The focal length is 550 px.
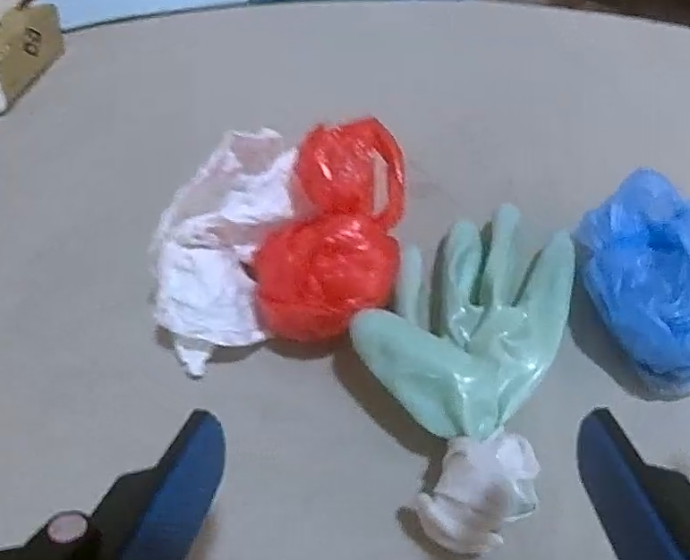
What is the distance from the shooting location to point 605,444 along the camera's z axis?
95 millimetres

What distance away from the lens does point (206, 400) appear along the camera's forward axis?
8.26 inches

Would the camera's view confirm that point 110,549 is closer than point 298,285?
Yes

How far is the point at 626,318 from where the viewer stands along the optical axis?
0.190 meters

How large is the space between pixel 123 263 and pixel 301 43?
0.243 metres

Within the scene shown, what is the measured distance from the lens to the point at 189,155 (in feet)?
1.039

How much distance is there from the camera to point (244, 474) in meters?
0.189

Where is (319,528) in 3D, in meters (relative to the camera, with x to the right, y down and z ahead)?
(-0.010, 0.084, 0.174)

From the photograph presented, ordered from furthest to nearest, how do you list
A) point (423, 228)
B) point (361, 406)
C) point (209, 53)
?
point (209, 53) > point (423, 228) > point (361, 406)

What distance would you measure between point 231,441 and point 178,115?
238 millimetres

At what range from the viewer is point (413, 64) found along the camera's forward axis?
1.225ft

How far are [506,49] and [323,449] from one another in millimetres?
336

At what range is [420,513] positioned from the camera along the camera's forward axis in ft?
0.534

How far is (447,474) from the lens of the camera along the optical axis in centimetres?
15.8

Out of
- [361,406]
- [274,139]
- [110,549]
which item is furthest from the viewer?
[274,139]

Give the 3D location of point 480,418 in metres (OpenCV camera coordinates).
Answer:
(0.043, 0.045, 0.171)

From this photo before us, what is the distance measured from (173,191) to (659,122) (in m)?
0.317

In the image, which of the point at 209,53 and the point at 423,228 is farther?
the point at 209,53

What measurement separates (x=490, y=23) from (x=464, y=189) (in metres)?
0.230

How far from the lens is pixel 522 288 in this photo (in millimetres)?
215

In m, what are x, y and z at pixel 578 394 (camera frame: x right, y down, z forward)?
(0.091, 0.045, 0.199)

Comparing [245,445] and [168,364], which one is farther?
[168,364]

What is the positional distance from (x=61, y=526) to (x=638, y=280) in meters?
0.198
